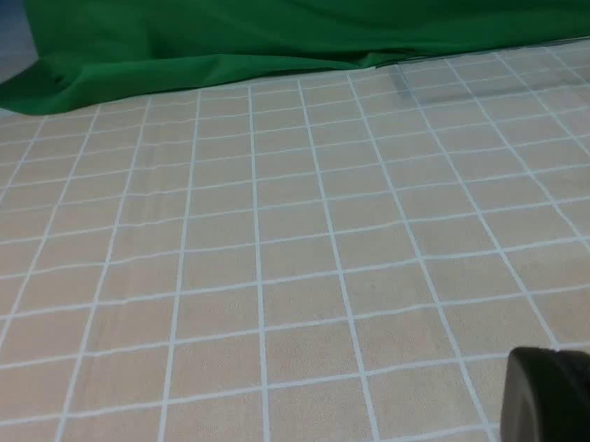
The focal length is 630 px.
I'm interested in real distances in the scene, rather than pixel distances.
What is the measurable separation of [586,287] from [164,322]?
229 mm

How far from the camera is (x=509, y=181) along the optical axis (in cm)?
43.0

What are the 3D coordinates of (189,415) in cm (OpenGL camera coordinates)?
(-4.9, -9.0, -29.6)

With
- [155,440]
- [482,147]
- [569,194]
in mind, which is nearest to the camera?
[155,440]

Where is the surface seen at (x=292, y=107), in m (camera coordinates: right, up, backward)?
(-0.002, 0.102, -0.567)

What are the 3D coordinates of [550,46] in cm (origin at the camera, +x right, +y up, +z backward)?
(24.9, 17.1, -61.6)

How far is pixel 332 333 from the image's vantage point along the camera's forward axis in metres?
0.33

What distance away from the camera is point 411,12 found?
2.006 feet

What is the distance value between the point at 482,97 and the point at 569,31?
0.16 m

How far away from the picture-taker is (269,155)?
1.632ft

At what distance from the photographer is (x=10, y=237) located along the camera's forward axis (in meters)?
0.44

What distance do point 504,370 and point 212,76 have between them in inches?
16.65

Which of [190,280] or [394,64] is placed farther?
[394,64]

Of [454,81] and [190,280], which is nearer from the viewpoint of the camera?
[190,280]

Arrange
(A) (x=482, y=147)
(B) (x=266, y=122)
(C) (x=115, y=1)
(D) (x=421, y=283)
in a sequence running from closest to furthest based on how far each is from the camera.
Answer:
(D) (x=421, y=283), (A) (x=482, y=147), (B) (x=266, y=122), (C) (x=115, y=1)

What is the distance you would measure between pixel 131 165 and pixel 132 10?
0.600 feet

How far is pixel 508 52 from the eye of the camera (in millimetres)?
614

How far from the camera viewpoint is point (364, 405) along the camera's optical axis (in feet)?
0.95

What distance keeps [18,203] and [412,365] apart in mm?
323

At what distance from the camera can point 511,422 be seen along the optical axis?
0.345 feet

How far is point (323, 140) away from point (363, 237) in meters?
0.14

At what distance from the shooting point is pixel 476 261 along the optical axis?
365 millimetres

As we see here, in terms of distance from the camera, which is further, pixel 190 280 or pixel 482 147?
pixel 482 147
